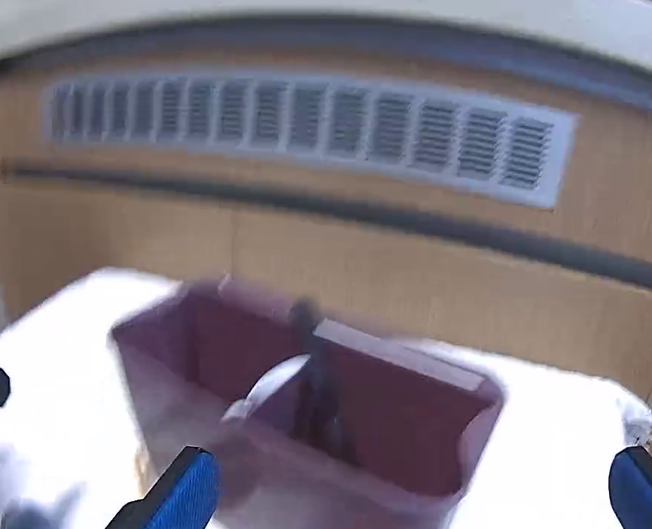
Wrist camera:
Operator: Which object, pixel x=263, y=434 or pixel x=199, y=211, has more distance to the camera?
A. pixel x=263, y=434
B. pixel x=199, y=211
Robot: B. pixel x=199, y=211
Operator: depth from camera for pixel x=290, y=107
A. 77 centimeters
B. 39 centimeters
C. 55 centimeters
Robot: B. 39 centimeters
Operator: Please tell me whether pixel x=466, y=272 or pixel x=225, y=205 is farther from the camera.
A. pixel x=225, y=205
B. pixel x=466, y=272
Robot: A. pixel x=225, y=205
Operator: From pixel x=225, y=205, how far is pixel x=290, y=107?
A. 47 centimeters
B. 93 centimeters
C. 23 centimeters
D. 12 centimeters
Robot: D. 12 centimeters
Operator: What's the straight distance from pixel x=199, y=211 over to pixel x=466, y=272?
A. 48 centimeters
B. 86 centimeters
C. 27 centimeters
D. 155 centimeters
Robot: C. 27 centimeters
